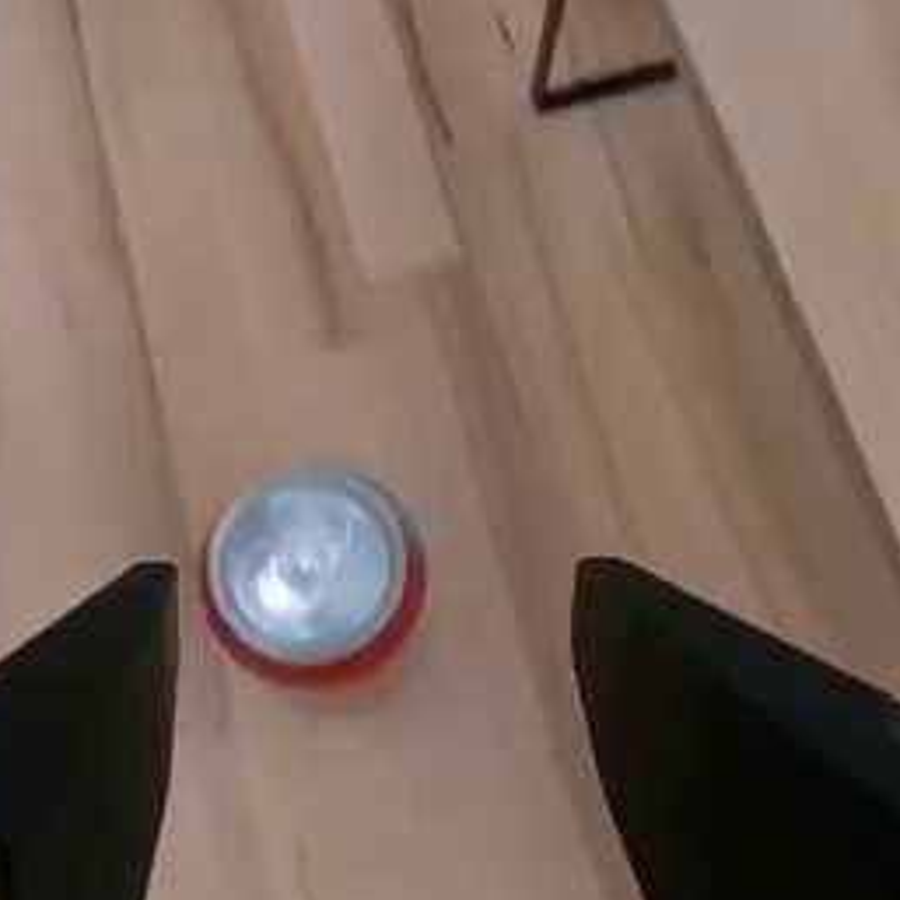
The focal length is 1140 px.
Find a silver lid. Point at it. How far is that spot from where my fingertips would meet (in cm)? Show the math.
Where the fingertips would meet: pixel (393, 603), depth ≈ 10.9 cm
Silver lid: pixel (309, 537), depth ≈ 31.5 cm
Ahead = object depth - fingertip depth = 31.5 - 10.9 = 20.6 cm
Right of the fingertips ≈ -0.3 cm
Down from the fingertips ≈ 1.7 cm
Total distance = sqrt(ahead^2 + right^2 + down^2) = sqrt(20.6^2 + (-0.3)^2 + 1.7^2) = 20.7 cm
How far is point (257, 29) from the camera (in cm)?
51.6
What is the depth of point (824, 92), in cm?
31.7
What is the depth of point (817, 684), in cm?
7.8
